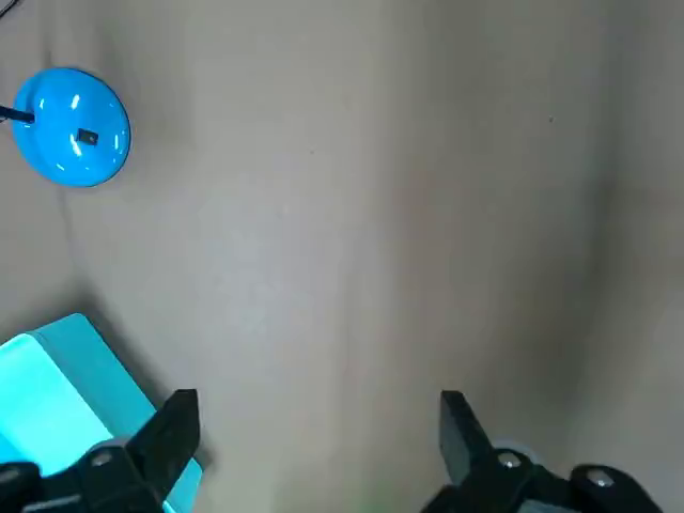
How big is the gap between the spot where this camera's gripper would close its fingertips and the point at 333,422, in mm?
489

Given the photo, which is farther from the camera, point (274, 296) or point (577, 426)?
point (577, 426)

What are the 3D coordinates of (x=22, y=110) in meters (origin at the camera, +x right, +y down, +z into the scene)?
(-0.386, -0.183, 0.495)

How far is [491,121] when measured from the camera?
0.512 meters

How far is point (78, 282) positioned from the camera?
1.852ft

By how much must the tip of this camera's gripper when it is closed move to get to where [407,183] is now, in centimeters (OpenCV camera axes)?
(9.0, -15.2, 37.4)

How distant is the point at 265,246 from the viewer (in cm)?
55.0

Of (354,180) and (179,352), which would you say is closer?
(354,180)

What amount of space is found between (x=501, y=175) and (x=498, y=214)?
0.049 metres

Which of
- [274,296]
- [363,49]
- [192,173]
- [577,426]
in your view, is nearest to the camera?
[363,49]

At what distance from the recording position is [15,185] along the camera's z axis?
536 mm

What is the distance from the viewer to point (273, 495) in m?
0.639

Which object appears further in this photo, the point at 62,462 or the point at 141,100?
the point at 62,462

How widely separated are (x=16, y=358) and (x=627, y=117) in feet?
2.868

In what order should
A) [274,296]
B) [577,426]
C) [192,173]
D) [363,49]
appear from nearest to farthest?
[363,49], [192,173], [274,296], [577,426]

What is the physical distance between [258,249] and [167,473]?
1.461ft

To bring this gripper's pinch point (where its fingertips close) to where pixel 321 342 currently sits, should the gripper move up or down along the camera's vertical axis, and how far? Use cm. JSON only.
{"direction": "down", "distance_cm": 6.1}

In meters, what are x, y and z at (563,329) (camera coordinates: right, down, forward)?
(0.305, 0.093, 0.573)

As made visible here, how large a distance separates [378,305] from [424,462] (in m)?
0.260

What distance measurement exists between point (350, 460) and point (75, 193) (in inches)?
21.11

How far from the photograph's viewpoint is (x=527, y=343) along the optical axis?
57.7 centimetres

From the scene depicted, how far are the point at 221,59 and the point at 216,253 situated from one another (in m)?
0.242

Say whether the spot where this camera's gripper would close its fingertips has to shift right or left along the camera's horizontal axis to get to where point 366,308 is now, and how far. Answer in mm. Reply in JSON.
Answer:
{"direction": "right", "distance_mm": 39}

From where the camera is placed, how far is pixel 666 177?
0.524 meters

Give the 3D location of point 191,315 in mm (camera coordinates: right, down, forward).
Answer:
(-211, 74, 574)

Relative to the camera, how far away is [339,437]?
2.015 feet

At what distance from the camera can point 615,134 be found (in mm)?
513
